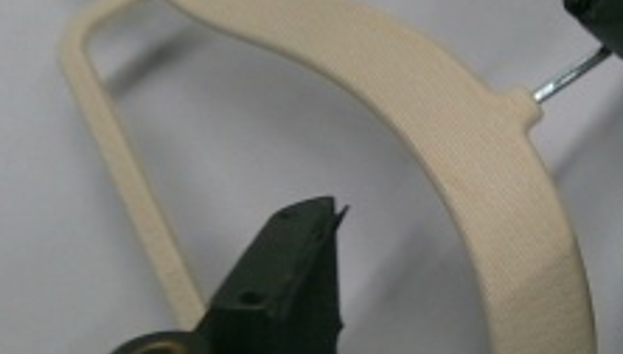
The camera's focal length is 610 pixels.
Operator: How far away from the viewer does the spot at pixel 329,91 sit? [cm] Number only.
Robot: 14.7
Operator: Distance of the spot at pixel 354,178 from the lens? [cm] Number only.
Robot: 13.6
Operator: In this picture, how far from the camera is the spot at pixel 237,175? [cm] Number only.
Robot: 14.0
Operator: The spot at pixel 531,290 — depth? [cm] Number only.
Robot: 9.4
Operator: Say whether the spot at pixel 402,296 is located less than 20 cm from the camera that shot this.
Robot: Yep
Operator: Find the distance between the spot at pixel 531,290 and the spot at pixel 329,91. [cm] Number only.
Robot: 7.2
